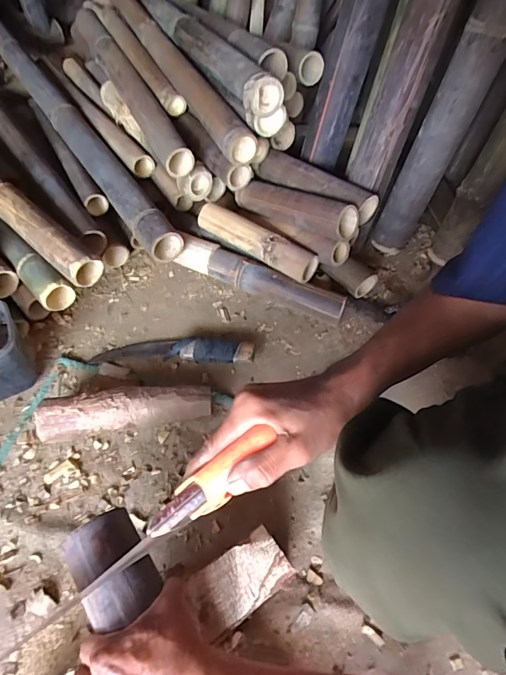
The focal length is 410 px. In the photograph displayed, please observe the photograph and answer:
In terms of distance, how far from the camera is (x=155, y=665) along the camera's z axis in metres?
0.35

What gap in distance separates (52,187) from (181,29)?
0.39m

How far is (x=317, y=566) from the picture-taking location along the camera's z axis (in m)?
0.53

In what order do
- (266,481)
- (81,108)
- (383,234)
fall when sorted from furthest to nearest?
(81,108), (383,234), (266,481)

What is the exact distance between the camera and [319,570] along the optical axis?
0.53m

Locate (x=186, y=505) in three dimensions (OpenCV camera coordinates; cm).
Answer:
(-5.6, 14.2, 34.5)

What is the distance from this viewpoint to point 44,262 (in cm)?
69.8

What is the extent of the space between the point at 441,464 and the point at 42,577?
54.9 centimetres

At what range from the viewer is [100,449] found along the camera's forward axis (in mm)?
624

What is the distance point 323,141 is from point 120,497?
685 millimetres

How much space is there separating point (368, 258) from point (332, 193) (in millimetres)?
179

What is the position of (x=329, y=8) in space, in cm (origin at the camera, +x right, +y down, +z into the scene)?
(17.3, -74.0, 92.2)

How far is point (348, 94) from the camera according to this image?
27.35 inches

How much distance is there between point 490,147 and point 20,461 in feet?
2.86

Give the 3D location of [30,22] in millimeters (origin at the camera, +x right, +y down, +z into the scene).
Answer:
(-713, -1010, 1314)

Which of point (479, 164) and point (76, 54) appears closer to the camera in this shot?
point (479, 164)

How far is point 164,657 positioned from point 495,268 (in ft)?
1.39

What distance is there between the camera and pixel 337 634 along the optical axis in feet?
1.62

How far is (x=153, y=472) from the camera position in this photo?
1.983 feet

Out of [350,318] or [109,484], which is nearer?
[109,484]

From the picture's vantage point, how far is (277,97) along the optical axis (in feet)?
1.85

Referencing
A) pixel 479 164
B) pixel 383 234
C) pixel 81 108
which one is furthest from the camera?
pixel 81 108
